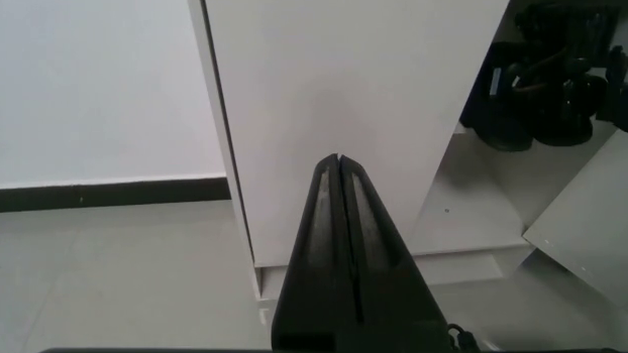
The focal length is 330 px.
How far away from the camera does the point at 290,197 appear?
37.5 cm

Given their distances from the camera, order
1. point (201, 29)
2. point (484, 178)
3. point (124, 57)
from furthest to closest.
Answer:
point (484, 178) > point (124, 57) > point (201, 29)

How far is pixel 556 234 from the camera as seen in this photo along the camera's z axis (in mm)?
489

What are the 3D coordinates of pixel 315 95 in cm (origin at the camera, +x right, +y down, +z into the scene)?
(0.1, -7.0, 28.6)

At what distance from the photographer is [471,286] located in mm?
618

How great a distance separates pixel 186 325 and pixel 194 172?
0.281 metres

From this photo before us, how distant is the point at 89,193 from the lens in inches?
25.36

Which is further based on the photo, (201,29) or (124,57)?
(124,57)

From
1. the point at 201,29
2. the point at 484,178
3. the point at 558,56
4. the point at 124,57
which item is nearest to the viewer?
the point at 201,29

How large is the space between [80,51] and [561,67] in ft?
2.054

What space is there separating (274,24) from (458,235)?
0.451 metres

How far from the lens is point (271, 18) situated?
0.237 meters

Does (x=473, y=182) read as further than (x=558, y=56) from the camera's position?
Yes

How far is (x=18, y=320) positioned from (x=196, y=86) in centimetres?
49.7

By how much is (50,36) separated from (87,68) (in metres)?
0.055

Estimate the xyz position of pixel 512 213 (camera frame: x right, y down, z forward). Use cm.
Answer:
(34.2, 6.4, 56.7)

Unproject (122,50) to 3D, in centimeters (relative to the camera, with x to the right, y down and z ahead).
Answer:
(-28.5, -18.7, 48.4)

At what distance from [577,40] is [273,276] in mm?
530

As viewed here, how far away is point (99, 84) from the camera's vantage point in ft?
1.687

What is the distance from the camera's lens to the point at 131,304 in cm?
56.4

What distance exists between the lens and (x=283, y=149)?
32.4cm

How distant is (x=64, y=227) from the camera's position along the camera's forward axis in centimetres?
64.8
